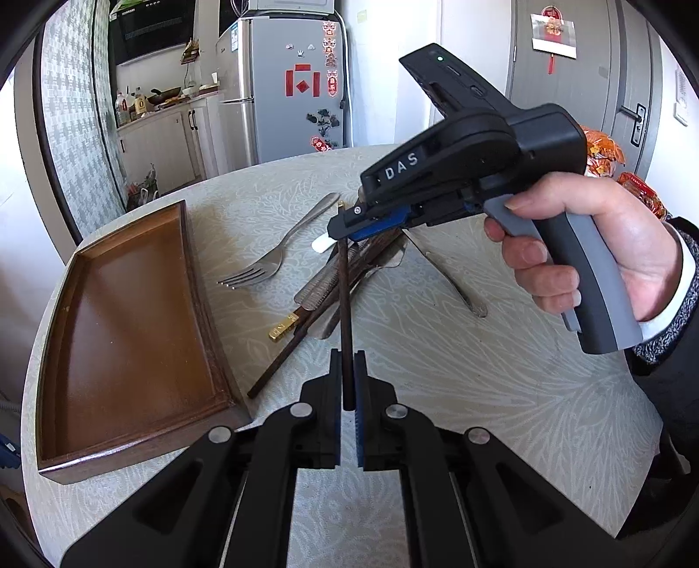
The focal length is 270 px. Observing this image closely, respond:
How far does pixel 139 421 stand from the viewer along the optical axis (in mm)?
112

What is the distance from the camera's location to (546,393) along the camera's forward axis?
0.134 m

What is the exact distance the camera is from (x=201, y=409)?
0.347 feet

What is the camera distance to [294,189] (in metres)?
0.340

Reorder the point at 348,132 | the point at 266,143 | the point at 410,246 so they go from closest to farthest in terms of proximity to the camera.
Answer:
1. the point at 410,246
2. the point at 266,143
3. the point at 348,132

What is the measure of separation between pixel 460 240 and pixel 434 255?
0.045 m

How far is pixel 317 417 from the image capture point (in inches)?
2.99

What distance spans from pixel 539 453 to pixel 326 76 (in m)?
1.091

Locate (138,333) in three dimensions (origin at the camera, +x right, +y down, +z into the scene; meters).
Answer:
(-0.160, 0.034, 0.158)

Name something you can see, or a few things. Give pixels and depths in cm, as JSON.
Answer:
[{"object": "dark chopstick", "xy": [344, 302], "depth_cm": 14.5}]

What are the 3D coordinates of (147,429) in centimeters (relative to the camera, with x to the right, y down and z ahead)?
(-10.0, 7.0, 9.2)

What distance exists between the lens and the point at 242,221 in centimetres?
28.2

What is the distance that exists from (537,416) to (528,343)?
0.060 meters

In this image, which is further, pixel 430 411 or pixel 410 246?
pixel 410 246

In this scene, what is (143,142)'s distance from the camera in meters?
1.308

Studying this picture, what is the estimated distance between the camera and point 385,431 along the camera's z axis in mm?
71

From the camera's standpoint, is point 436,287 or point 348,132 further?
point 348,132

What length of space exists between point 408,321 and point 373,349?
0.034 metres
